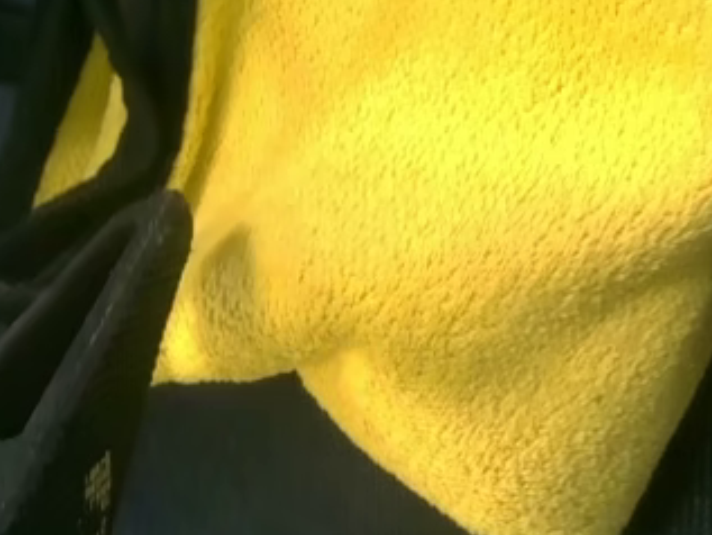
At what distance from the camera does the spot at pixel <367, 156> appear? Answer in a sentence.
It's roughly 12.8 centimetres from the lens.
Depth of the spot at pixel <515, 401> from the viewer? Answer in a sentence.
The depth is 12.3 centimetres.
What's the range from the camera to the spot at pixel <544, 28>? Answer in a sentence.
That's 11.4 centimetres.
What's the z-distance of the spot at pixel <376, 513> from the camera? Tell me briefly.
About 17.5 centimetres from the camera.
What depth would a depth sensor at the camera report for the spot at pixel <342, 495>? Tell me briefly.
Around 18.1 centimetres.
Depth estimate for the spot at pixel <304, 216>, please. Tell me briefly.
13.2 centimetres from the camera.
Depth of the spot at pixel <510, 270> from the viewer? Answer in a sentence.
The camera is 11.2 centimetres from the spot at pixel <510, 270>.
